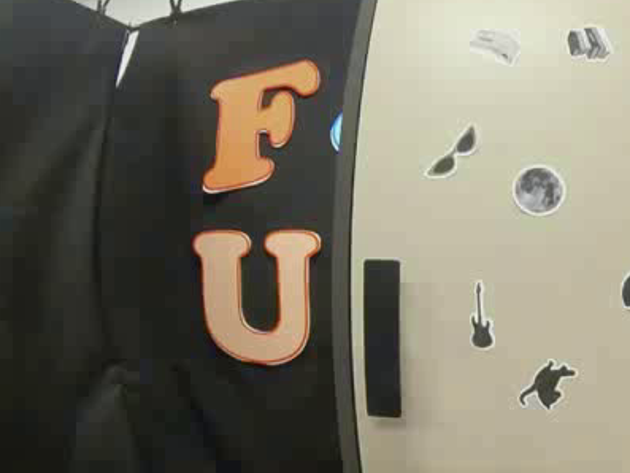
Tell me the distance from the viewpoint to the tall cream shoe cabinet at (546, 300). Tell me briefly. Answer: Approximately 379 millimetres.
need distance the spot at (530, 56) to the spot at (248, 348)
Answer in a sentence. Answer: My estimate is 876 millimetres.
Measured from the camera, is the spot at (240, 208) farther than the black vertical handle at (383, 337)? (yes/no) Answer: yes
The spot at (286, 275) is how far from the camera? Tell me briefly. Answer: Close to 1050 millimetres.
